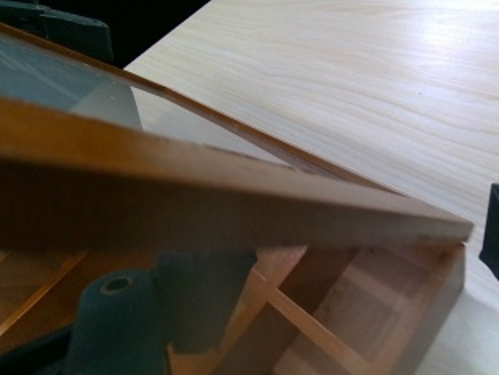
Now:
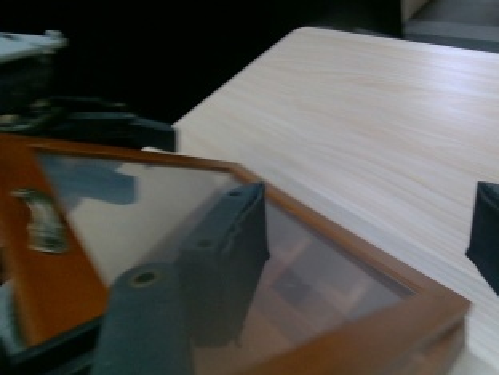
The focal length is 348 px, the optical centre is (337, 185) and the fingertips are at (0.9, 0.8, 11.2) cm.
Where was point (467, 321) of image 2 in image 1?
[466, 251]
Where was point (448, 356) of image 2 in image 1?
[442, 301]
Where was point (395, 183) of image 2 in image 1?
[373, 109]
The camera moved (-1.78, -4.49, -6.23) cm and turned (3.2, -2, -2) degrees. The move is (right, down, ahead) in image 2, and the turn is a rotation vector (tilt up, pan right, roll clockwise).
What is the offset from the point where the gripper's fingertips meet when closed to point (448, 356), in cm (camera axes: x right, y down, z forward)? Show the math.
Match in image 1: (442, 301)
Lens distortion: small
Without the rotation = (442, 301) rotated by (-3.2, 2, 2) degrees = (453, 328)
Disparity in y = 328 - 356 = -28 px
Pixels from centre = 328 - 185 = 143 px
Depth = (focal length · move down - pixels from centre · move ahead) / disparity = (348 · (-4.49) - 143 · (-6.23)) / (-28) = (-1562.52 - (-890.89)) / (-28) = -671.63 / (-28) = 24.0 cm
Right of the camera = (x - centre x) · depth / focal length = (448 - 337) · 24.0 / 348 = 7.7 cm
Down from the camera = (y - centre y) · depth / focal length = (356 - 185) · 24.0 / 348 = 11.8 cm
Offset = (right, down, depth) - fingertips = (7.7, 11.8, 24.0) - (0.9, 0.8, 11.2) = (6.8, 11.0, 12.8) cm
Would the fingertips close on that exact spot? no
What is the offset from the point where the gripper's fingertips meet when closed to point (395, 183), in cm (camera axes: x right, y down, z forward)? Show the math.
Match in image 1: (373, 109)
Lens distortion: small
Without the rotation = (373, 109) rotated by (-3.2, 2, 2) degrees = (387, 130)
Disparity in y = 130 - 183 = -53 px
Pixels from centre = 130 - 185 = -55 px
Depth = (focal length · move down - pixels from centre · move ahead) / disparity = (348 · (-4.49) - (-55) · (-6.23)) / (-53) = (-1562.52 - 342.65) / (-53) = -1905.17 / (-53) = 35.9 cm
Right of the camera = (x - centre x) · depth / focal length = (395 - 337) · 35.9 / 348 = 6.0 cm
Down from the camera = (y - centre y) · depth / focal length = (183 - 185) · 35.9 / 348 = -0.2 cm
Offset = (right, down, depth) - fingertips = (6.0, -0.2, 35.9) - (0.9, 0.8, 11.2) = (5.1, -1.0, 24.7) cm
Would the fingertips close on that exact spot? no
